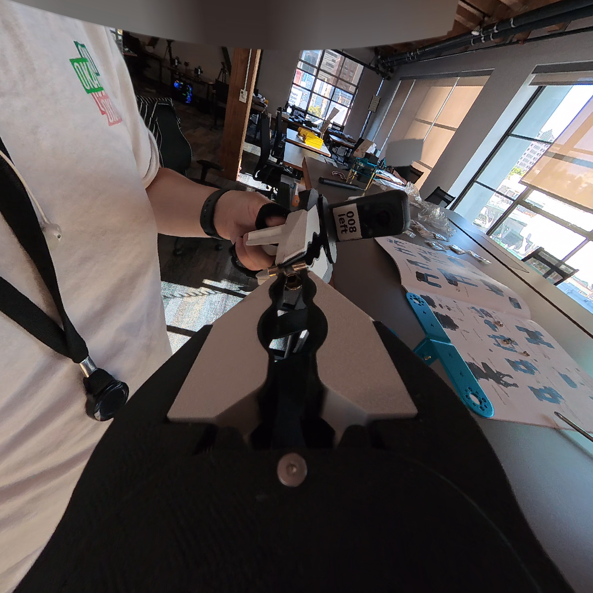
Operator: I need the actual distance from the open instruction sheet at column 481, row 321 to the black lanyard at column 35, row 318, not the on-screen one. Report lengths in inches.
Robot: ~20.4 in
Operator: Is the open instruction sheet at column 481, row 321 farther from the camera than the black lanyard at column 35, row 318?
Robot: yes
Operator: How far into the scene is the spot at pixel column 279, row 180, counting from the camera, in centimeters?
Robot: Roughly 301.1 cm.
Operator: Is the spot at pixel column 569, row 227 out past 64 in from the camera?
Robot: yes
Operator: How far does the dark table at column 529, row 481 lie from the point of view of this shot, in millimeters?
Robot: 207 mm or so.
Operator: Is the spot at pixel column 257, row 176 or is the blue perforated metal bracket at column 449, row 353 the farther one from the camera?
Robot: The spot at pixel column 257, row 176 is more distant.
